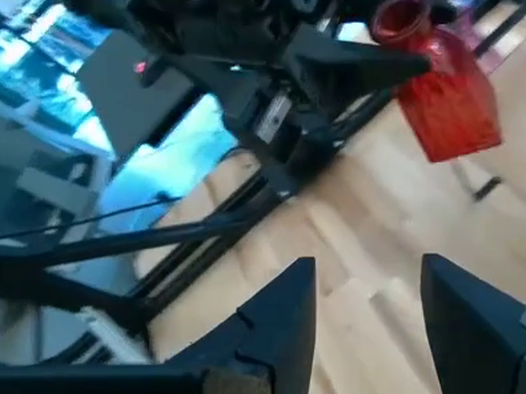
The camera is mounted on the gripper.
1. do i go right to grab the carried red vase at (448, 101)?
Yep
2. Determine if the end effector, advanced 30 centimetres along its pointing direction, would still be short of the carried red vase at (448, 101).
Nope
